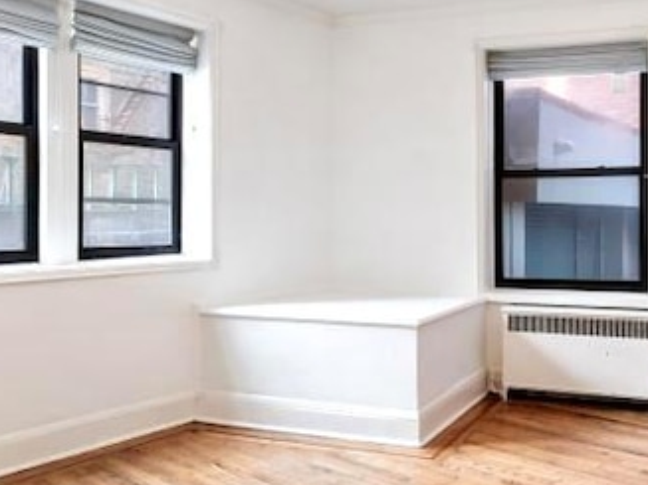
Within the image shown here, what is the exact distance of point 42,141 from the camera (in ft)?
12.2

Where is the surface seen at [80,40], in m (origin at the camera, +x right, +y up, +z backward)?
(-1.12, 0.95, -3.68)

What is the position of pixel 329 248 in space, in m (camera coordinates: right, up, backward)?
(0.05, -0.04, -5.06)

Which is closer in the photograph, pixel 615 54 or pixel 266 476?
pixel 266 476

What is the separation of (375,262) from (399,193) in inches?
19.5

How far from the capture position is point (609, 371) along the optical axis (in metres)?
3.99

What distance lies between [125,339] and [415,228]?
193 centimetres

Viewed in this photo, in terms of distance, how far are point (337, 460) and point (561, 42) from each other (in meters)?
2.77

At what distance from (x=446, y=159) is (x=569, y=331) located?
4.47 ft

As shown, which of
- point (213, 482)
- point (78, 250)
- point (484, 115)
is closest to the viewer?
point (213, 482)

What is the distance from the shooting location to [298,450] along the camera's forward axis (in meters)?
3.56

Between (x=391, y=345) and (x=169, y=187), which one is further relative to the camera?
(x=169, y=187)

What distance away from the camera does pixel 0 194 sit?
142 inches

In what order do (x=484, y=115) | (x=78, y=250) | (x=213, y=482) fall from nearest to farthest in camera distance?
(x=213, y=482)
(x=78, y=250)
(x=484, y=115)

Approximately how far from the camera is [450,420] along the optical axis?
3.88 metres

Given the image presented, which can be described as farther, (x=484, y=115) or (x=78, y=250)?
(x=484, y=115)

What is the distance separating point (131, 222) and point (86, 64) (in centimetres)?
83

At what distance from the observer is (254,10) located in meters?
4.46

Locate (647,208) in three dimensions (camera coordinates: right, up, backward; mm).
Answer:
(1952, 206, -4158)

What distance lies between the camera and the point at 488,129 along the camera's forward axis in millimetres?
4622

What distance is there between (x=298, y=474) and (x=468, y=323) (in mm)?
1485

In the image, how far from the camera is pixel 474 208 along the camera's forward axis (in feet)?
15.0

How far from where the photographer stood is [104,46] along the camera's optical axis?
377 centimetres
